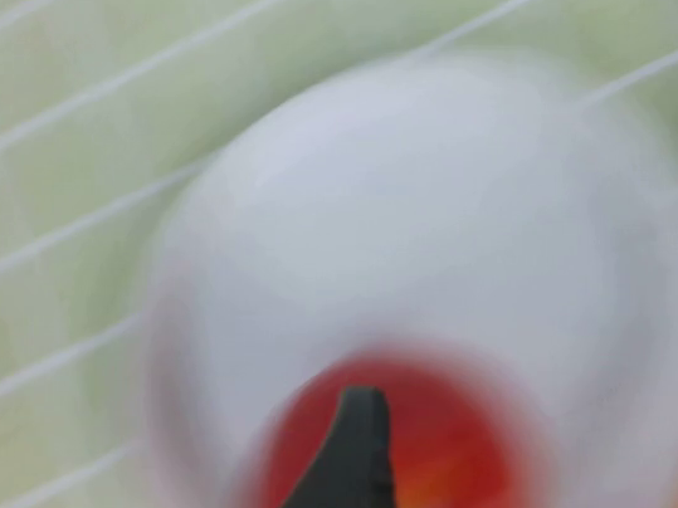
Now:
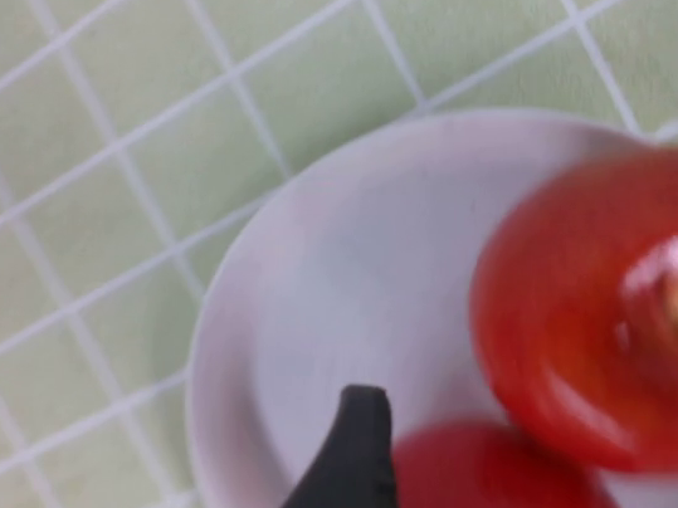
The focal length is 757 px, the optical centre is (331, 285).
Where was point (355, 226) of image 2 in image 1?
[278, 194]
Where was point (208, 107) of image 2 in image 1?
[146, 85]
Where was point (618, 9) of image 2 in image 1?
[507, 20]
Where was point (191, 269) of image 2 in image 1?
[117, 234]
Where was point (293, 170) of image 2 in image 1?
[223, 143]
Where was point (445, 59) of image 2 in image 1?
[364, 53]
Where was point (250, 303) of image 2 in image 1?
[175, 262]
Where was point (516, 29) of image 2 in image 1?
[424, 32]
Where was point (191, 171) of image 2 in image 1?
[125, 142]
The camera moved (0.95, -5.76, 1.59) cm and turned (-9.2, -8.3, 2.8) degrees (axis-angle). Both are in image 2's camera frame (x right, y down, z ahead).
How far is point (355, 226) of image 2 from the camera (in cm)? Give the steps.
In image 1: (278, 194)
Lens distortion: small
Without the rotation = (278, 194) rotated by (9.2, 8.3, -2.8) degrees = (381, 67)
Parallax in y = 67 − 226 = -159 px
Pixels from centre = 67 − 285 = -218 px
Depth = (focal length × move down − pixels from centre × move ahead) / parallax = (757 × (-5.76) − (-218) × 1.59) / (-159) = (-4360.32 − (-346.62)) / (-159) = -4013.7 / (-159) = 25.2 cm
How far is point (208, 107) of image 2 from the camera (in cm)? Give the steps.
In image 1: (146, 85)
Lens distortion: small
Without the rotation = (146, 85) rotated by (9.2, 8.3, -2.8) degrees = (239, -38)
Parallax in y = -38 − 107 = -145 px
Pixels from centre = -38 − 285 = -323 px
Depth = (focal length × move down − pixels from centre × move ahead) / parallax = (757 × (-5.76) − (-323) × 1.59) / (-145) = (-4360.32 − (-513.57)) / (-145) = -3846.75 / (-145) = 26.5 cm
